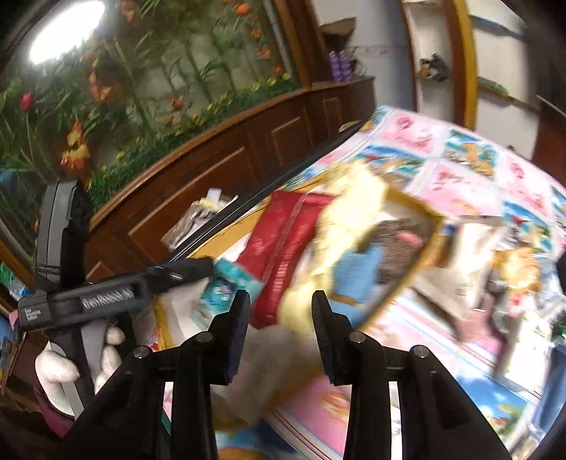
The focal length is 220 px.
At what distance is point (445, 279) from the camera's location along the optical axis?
0.151m

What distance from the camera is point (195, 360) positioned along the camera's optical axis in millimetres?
63

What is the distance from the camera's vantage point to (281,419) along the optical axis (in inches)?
5.38

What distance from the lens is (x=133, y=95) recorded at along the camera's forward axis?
0.596 metres

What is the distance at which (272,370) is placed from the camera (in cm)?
16.5

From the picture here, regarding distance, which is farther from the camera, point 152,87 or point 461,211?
point 152,87

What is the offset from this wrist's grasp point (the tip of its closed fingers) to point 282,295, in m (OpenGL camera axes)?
(0.001, -0.015, -0.069)

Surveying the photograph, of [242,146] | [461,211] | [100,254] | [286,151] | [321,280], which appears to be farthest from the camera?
[286,151]

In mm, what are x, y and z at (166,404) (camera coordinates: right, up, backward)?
(-118, -170, -154)

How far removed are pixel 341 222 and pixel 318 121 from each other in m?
1.261

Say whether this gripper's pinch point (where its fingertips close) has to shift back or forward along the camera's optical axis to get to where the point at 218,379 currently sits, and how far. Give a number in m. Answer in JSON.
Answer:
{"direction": "back", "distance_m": 0.065}

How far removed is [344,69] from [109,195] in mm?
1467

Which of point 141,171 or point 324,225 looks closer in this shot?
point 324,225

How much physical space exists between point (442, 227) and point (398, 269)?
0.068 meters

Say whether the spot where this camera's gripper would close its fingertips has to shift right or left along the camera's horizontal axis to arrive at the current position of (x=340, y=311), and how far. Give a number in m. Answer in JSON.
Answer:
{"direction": "right", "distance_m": 0.047}

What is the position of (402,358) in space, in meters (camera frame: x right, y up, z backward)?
(0.048, -0.047, -0.067)

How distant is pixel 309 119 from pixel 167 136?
83.8 centimetres

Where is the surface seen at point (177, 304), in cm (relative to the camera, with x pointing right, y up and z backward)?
(-12.7, -7.9, -24.0)

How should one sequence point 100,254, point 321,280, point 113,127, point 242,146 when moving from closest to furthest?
point 321,280
point 113,127
point 100,254
point 242,146

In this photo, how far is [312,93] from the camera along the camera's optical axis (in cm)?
108.1

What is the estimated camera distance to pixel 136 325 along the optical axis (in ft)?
0.757

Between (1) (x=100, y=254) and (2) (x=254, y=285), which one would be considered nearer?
(2) (x=254, y=285)

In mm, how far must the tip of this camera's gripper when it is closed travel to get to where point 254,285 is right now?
67

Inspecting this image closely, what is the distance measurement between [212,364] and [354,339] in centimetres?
5.4

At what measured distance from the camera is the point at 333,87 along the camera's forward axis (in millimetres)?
1069

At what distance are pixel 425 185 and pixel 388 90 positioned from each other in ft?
4.834

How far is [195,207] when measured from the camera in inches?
31.33
